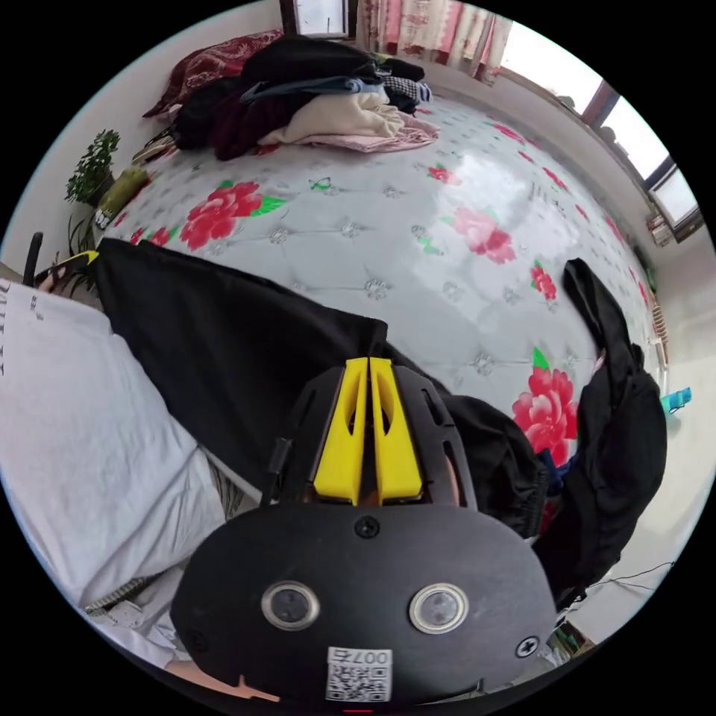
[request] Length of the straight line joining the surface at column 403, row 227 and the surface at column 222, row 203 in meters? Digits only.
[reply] 0.444
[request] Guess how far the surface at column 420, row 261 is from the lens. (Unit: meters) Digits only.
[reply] 0.342
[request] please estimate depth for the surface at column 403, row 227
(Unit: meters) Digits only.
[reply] 0.353
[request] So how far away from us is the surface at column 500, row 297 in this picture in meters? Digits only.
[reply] 0.341
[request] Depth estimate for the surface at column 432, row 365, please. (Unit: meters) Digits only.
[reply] 0.316
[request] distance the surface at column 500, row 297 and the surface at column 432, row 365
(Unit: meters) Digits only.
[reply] 0.207
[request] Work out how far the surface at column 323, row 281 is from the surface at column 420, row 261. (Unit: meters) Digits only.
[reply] 0.177
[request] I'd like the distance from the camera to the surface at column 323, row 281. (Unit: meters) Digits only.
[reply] 0.328
